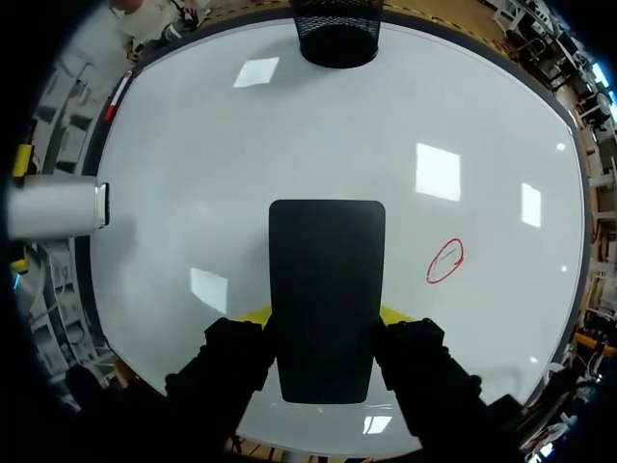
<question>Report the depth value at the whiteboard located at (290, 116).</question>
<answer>15.2 centimeters.</answer>
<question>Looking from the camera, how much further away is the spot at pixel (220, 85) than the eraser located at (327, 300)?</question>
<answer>7.8 centimeters.</answer>
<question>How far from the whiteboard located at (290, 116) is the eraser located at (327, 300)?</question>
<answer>14.8 centimeters.</answer>
